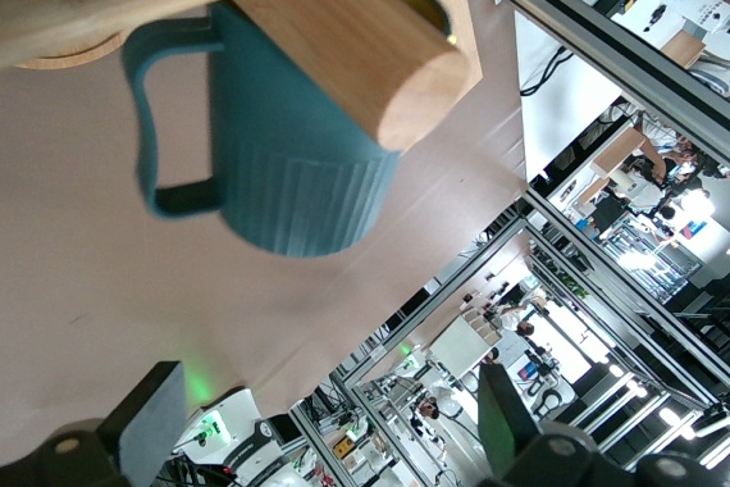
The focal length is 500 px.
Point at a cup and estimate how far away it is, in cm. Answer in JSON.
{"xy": [296, 148], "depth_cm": 12.2}
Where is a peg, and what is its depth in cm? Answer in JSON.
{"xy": [89, 1], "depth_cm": 8.3}
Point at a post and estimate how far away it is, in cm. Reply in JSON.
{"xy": [320, 12], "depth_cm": 9.8}
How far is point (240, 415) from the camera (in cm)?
114.8
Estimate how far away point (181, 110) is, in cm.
45.4
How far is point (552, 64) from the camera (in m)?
1.03
